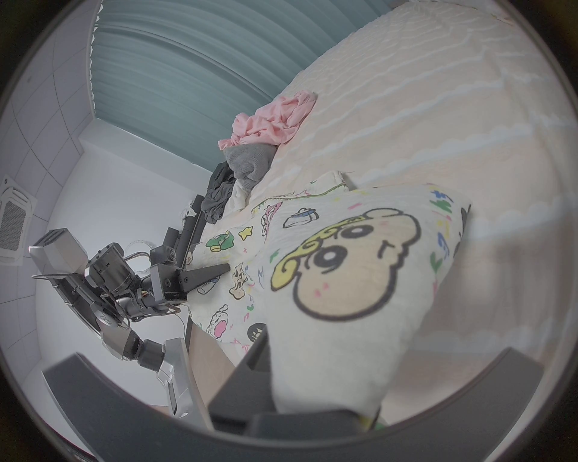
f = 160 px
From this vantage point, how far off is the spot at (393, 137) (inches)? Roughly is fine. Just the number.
6
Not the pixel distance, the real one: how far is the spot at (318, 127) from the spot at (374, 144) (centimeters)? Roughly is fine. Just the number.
16
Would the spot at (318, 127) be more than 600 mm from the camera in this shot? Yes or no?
no
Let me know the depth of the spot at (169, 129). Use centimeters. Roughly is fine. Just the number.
151
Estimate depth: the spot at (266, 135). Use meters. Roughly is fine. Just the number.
0.38
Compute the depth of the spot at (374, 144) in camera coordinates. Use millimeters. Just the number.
160
